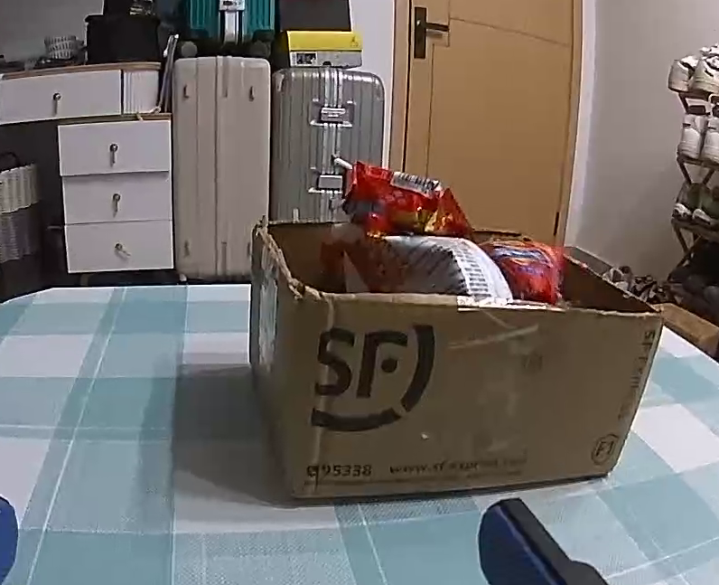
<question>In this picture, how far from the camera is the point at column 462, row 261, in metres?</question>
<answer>0.305 metres</answer>
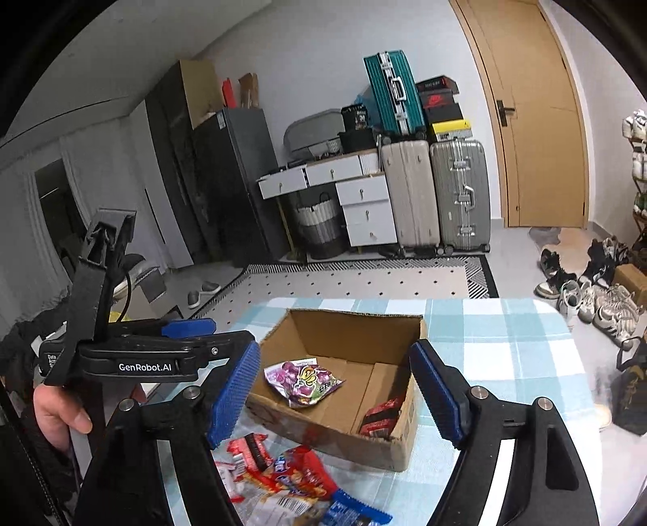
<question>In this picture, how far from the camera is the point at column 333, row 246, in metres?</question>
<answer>2.149 metres</answer>
